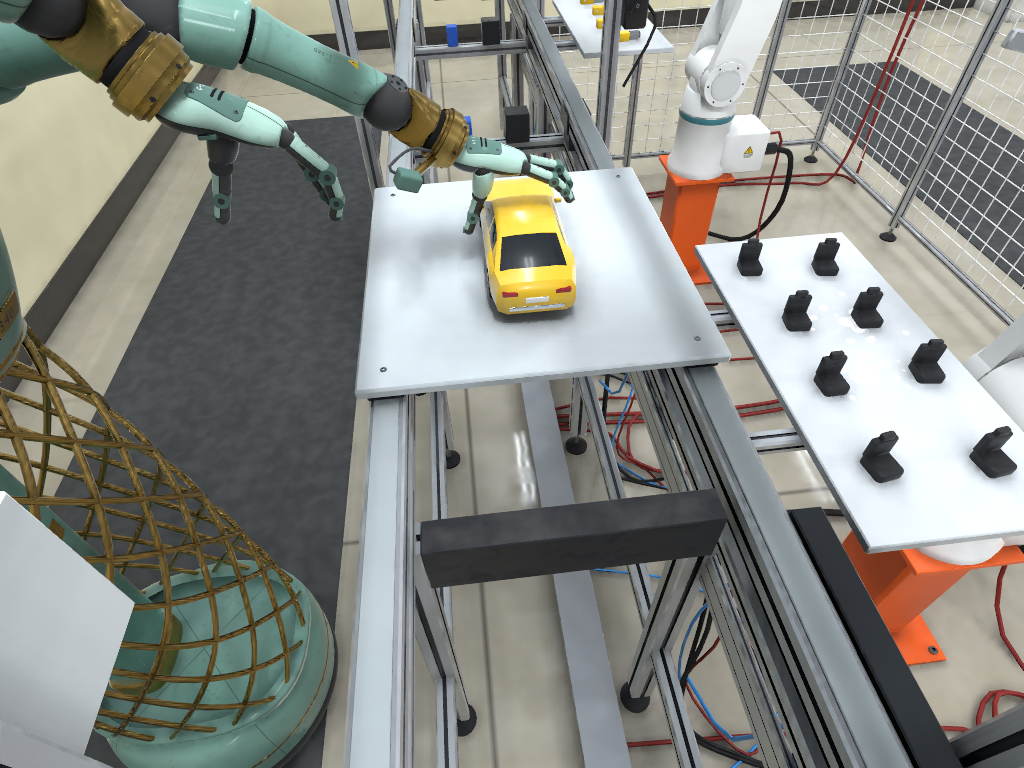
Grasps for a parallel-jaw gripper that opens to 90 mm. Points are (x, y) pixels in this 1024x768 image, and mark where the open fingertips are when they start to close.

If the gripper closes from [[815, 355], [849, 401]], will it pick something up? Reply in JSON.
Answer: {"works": true}

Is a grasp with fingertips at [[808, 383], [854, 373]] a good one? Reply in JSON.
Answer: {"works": true}

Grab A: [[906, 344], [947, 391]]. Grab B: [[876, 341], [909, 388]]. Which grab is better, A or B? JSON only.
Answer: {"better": "A", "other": "misses"}

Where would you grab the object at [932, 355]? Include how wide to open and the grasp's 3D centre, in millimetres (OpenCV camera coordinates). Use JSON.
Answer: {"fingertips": [[904, 363], [948, 367]], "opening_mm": 46, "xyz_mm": [460, -21, 657]}

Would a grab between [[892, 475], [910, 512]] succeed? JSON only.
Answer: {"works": false, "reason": "misses"}

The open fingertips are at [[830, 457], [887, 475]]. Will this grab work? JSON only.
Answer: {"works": false, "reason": "slips"}

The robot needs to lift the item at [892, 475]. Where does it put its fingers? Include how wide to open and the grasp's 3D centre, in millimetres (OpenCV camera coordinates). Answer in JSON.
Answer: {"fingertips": [[857, 463], [897, 452]], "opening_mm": 46, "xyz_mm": [354, 72, 573]}

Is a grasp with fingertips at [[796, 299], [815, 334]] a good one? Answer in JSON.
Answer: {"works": true}

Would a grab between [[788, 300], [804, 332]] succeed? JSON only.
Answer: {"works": true}

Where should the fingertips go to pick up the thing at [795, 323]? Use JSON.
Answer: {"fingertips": [[771, 315], [821, 316]]}

